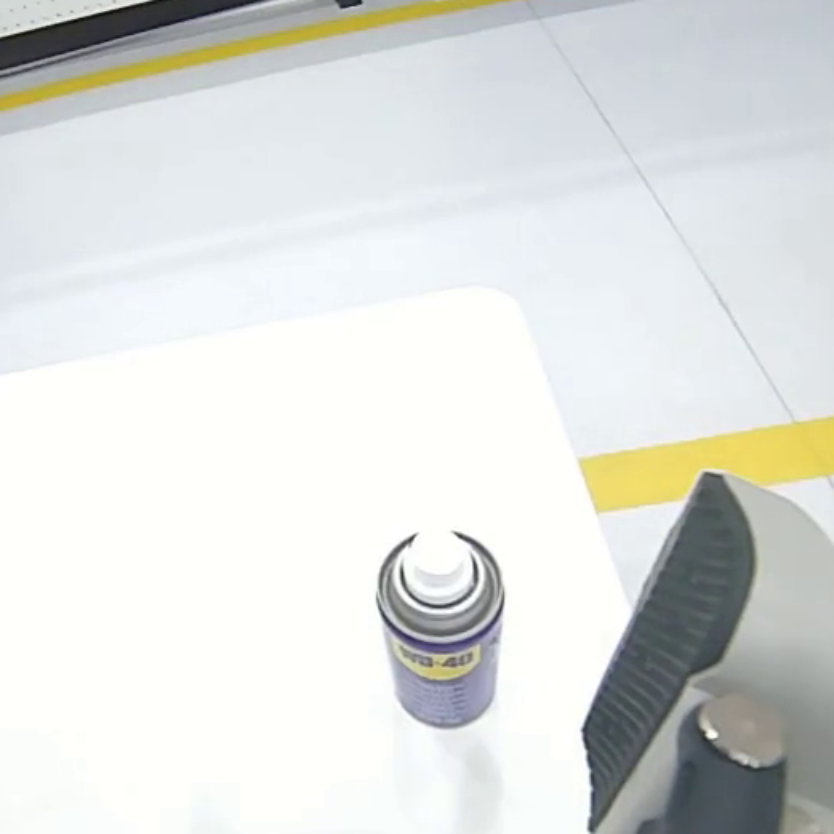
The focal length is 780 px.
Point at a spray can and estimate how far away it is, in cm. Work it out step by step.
Location: (439, 631)
Edges: (383, 629), (501, 629)
Apparent span = 501 - 383 = 118 px
True span ~ 4.1 cm
Depth = focal length * true span / apparent span = 780 * 4.1 / 118 = 27.1 cm
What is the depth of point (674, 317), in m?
1.272
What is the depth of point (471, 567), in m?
0.259
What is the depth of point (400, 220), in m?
1.535
